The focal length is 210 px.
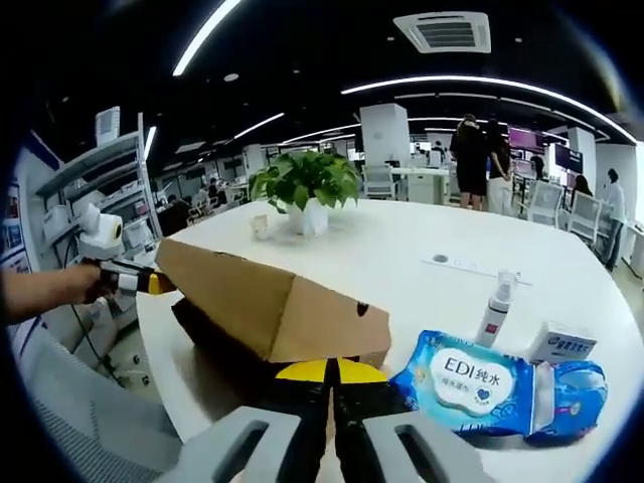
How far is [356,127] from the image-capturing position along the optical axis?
17.313 ft

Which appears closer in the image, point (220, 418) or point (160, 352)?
point (220, 418)

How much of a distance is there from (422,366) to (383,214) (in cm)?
75.1

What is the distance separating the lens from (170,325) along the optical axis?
35.5cm

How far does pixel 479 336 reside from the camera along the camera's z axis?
0.725 ft

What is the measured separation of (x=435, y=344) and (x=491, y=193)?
105.64 inches

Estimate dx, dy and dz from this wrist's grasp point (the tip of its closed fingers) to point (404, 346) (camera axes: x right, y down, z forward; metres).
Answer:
(0.092, 0.070, 0.146)

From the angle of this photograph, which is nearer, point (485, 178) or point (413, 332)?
point (413, 332)

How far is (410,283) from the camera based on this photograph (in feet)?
1.349

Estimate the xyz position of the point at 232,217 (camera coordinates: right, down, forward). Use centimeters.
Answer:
(-64.7, -27.1, 127.4)

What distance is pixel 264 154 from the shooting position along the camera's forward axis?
5920 mm

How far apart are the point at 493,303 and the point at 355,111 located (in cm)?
632.0

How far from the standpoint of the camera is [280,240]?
0.731 meters

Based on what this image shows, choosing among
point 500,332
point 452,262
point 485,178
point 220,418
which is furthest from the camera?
point 485,178

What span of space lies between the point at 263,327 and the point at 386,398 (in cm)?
5.7

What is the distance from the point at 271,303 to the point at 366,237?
0.596 metres

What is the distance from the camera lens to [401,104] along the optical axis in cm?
446.3

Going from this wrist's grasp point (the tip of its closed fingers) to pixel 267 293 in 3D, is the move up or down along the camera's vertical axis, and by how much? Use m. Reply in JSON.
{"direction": "up", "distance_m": 0.041}

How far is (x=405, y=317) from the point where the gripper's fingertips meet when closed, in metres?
0.231

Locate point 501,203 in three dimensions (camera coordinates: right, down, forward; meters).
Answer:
(2.048, -0.666, 1.896)

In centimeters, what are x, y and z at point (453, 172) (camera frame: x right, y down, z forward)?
(167.3, -118.9, 240.6)

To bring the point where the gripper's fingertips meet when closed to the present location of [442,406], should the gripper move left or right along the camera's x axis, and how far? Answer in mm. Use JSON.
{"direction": "right", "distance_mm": 101}

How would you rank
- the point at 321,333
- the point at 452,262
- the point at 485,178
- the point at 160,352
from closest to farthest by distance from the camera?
the point at 321,333 → the point at 160,352 → the point at 452,262 → the point at 485,178

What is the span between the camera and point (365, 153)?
514.4 centimetres

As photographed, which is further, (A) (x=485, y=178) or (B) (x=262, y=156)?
(B) (x=262, y=156)

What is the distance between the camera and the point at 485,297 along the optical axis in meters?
0.328

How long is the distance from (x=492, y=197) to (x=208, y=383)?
9.559ft
